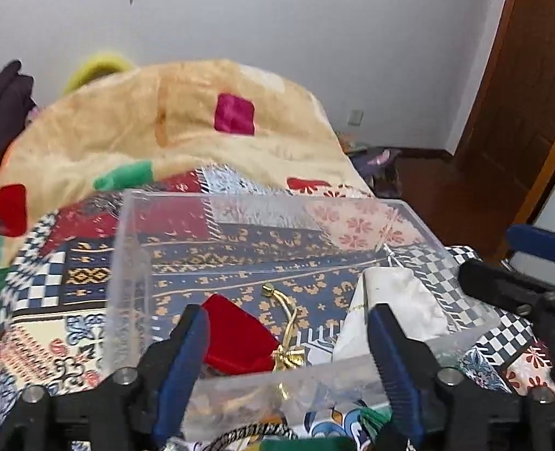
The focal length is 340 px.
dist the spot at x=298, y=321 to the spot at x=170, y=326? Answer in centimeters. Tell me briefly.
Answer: About 10.3 centimetres.
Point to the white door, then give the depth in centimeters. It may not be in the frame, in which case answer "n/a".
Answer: n/a
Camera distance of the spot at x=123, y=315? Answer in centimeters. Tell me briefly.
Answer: Around 16.4 centimetres.
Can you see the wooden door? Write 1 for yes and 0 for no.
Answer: 1
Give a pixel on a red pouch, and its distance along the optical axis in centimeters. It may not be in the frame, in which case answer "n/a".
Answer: x=237, y=338, 22.0 centimetres
